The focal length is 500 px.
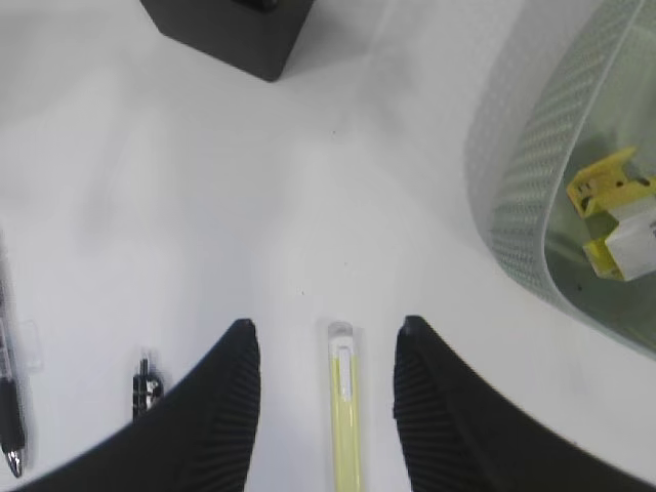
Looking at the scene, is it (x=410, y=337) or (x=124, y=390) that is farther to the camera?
(x=124, y=390)

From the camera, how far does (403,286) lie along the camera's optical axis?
0.986 feet

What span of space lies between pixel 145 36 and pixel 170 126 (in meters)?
0.053

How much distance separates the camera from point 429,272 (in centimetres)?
30.2

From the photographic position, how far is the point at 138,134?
0.942 feet

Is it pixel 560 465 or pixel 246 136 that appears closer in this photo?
pixel 560 465

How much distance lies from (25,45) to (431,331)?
286mm

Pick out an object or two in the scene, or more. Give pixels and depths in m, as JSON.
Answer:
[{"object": "waste paper", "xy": [615, 214], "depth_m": 0.293}]

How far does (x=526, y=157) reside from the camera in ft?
0.889

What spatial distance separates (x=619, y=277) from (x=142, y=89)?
0.976 ft

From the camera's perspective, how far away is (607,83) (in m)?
0.309

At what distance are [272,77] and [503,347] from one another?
0.211 meters

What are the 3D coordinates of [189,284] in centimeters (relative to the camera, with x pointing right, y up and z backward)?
(-8.1, -3.3, -28.9)

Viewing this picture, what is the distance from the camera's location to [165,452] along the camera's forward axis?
68mm

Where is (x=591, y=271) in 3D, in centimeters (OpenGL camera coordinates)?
(15.9, -2.7, -30.8)

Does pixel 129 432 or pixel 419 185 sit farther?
pixel 419 185

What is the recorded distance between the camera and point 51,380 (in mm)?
283

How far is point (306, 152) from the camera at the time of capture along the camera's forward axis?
0.969 ft
